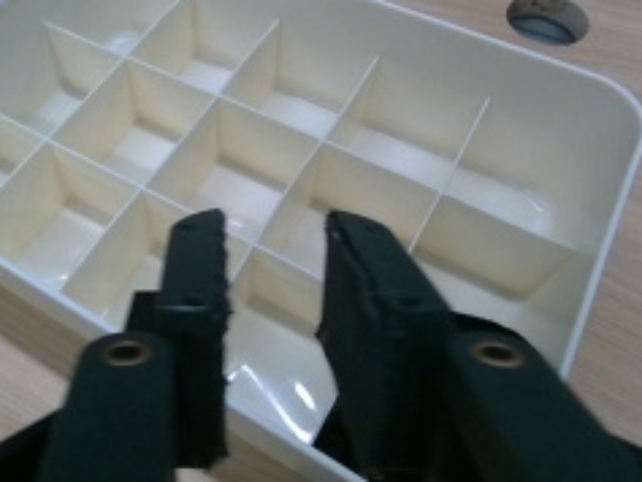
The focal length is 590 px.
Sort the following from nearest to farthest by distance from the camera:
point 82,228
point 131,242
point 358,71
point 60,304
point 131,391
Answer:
1. point 131,391
2. point 60,304
3. point 131,242
4. point 82,228
5. point 358,71

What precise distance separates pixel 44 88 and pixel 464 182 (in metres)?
0.242

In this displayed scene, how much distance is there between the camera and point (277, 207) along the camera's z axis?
9.98 inches

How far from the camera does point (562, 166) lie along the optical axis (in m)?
0.303

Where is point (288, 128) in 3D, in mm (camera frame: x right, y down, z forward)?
(-16, -53, 276)

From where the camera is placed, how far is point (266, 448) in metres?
0.228

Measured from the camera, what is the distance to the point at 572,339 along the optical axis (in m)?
0.205

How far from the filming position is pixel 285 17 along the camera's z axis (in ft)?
1.014

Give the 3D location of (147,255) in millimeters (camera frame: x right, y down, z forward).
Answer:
(-87, 8, 286)

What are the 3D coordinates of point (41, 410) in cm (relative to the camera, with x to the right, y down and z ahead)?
(-12.4, 7.6, 24.7)

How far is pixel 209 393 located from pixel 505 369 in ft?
0.118

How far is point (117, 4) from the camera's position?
34.0 centimetres

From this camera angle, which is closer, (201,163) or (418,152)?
(201,163)

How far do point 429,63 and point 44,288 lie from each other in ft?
0.672

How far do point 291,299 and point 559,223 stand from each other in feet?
0.464

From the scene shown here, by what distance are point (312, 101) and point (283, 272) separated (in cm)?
13.4

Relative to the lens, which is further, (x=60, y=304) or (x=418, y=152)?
(x=418, y=152)

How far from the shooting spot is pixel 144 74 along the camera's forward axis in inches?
11.53

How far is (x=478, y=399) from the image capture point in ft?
0.220

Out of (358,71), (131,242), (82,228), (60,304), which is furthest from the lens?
(358,71)

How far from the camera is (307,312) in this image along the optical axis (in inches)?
10.61

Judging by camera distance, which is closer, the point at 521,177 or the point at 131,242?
the point at 131,242

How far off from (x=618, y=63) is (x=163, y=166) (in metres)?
0.283
